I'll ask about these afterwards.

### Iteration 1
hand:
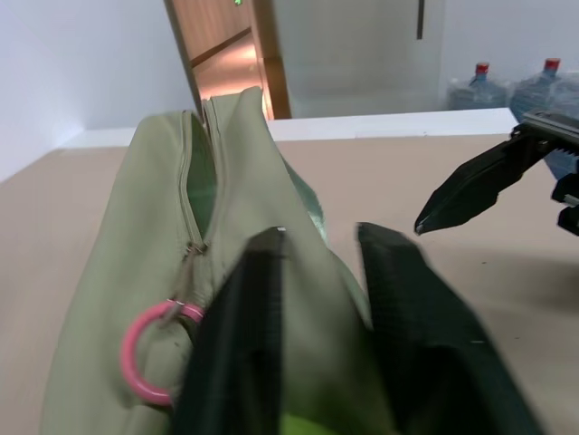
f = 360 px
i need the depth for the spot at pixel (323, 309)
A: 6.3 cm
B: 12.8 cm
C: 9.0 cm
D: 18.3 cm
C
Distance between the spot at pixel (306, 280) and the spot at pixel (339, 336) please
1.8 cm
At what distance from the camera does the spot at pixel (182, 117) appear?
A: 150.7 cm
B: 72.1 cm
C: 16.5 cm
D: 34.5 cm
C
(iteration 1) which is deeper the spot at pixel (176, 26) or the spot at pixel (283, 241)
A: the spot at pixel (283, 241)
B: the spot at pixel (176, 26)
B

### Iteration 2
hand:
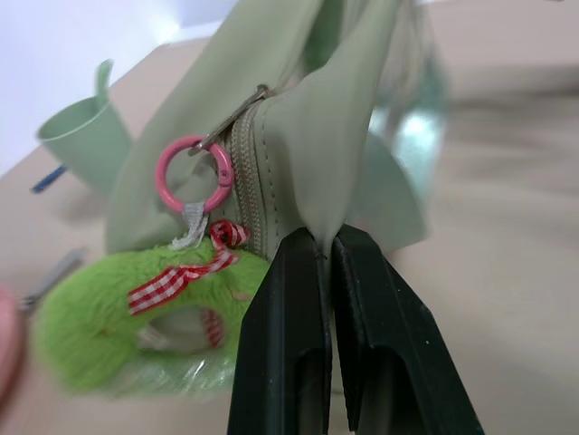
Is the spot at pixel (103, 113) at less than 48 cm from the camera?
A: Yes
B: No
A
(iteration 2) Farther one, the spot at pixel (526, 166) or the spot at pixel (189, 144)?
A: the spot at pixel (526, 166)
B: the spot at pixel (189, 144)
A

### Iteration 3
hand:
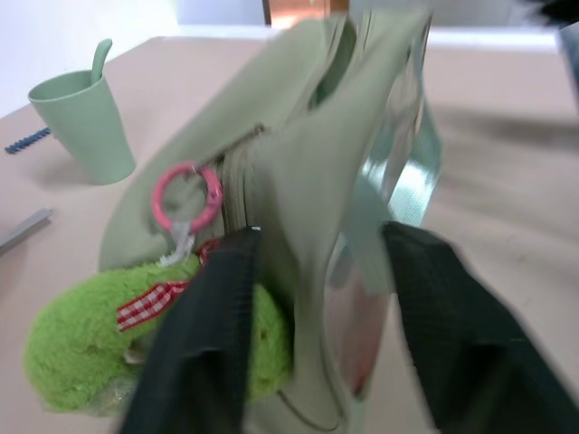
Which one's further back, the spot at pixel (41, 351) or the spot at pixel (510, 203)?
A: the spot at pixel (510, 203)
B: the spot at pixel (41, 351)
A
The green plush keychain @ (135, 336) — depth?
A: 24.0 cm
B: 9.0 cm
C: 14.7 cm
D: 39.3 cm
B
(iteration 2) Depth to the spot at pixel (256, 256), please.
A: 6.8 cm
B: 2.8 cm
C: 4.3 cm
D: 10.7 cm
D
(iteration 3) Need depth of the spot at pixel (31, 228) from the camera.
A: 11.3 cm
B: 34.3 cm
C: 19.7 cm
B
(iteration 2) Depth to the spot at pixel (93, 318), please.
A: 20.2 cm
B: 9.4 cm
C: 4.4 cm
B
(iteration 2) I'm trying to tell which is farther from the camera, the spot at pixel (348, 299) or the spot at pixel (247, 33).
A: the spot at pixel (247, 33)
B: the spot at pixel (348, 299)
A
